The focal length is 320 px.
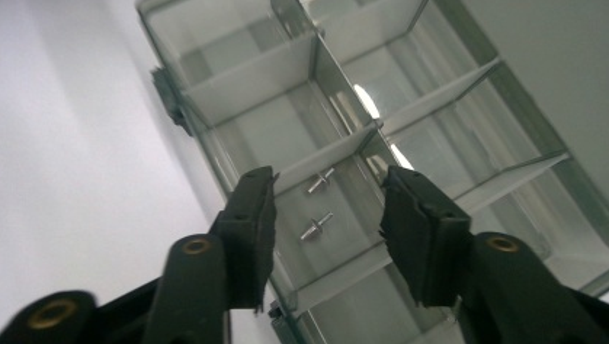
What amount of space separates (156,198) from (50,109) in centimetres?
7.8

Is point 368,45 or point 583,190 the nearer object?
point 583,190

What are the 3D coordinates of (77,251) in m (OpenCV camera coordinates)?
(-0.113, 0.040, 0.156)

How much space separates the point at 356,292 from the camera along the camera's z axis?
15.6cm

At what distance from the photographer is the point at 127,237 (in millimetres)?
158

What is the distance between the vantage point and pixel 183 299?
0.05 meters

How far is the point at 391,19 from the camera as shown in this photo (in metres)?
0.16

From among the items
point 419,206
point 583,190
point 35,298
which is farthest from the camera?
point 35,298

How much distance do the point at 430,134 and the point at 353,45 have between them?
0.207 feet

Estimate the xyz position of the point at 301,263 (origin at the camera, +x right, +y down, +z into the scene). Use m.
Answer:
(-0.001, 0.046, 0.158)

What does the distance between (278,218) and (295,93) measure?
69mm

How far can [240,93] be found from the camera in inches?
5.91

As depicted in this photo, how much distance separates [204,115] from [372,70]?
0.10 meters

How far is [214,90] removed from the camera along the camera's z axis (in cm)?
13.7

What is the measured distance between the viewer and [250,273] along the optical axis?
2.82 inches

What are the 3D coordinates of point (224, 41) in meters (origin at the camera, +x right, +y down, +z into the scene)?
(-0.045, -0.075, 0.179)

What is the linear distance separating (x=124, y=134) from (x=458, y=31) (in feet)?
0.58

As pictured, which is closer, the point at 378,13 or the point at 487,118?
the point at 378,13

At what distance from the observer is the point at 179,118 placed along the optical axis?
14.1 centimetres

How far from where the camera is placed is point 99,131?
16.8cm

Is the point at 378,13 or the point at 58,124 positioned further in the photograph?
the point at 58,124

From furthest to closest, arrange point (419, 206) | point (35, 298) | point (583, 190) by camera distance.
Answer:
1. point (35, 298)
2. point (583, 190)
3. point (419, 206)

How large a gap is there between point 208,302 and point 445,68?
0.591 ft
